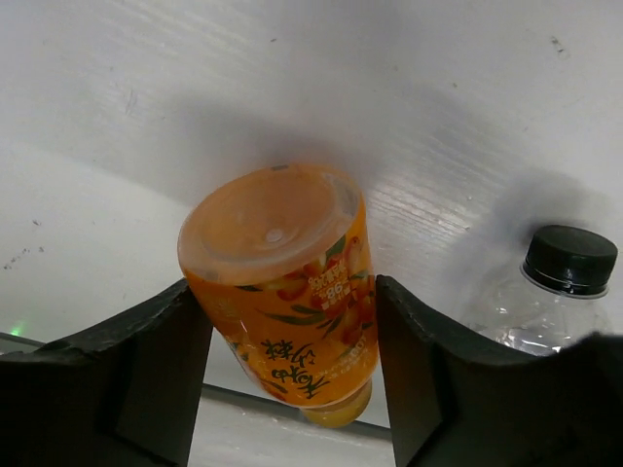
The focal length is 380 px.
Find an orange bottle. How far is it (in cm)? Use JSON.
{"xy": [274, 252], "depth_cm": 11.1}
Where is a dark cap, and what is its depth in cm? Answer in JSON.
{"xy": [569, 260], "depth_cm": 14.6}
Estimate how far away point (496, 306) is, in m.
0.20
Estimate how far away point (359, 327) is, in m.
0.13
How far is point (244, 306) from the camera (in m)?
0.11
